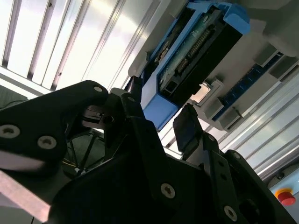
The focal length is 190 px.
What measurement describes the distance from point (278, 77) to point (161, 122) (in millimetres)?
219

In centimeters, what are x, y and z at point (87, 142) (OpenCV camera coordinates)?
(-48.3, 24.3, 145.4)

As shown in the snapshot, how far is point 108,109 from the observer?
10.1cm

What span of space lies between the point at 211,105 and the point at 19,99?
1401 millimetres

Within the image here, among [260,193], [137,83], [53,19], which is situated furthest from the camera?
[53,19]

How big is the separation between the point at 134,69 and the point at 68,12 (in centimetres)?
12.0

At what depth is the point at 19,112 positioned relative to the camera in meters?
0.068

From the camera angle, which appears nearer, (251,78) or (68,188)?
(68,188)

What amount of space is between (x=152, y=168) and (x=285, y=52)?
0.141 meters

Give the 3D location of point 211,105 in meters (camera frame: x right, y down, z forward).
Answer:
(0.107, -0.009, 0.315)

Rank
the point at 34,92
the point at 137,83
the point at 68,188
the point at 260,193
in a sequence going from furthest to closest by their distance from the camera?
the point at 34,92 → the point at 137,83 → the point at 260,193 → the point at 68,188

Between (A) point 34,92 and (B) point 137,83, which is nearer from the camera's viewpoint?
(B) point 137,83

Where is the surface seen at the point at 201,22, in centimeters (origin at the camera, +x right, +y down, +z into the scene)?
(4.0, -6.7, 13.9)

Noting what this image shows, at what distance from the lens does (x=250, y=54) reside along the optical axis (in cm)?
27.0

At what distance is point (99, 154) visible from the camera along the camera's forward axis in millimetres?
1505

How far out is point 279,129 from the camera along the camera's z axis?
35.1cm

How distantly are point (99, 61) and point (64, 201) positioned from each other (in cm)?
26.4

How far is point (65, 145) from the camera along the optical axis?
65 mm

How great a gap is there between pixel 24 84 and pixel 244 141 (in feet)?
1.377

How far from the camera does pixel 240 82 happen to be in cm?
28.8

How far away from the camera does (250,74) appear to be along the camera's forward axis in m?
0.278

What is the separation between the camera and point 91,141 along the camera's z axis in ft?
4.480

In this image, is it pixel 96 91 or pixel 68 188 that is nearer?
pixel 68 188
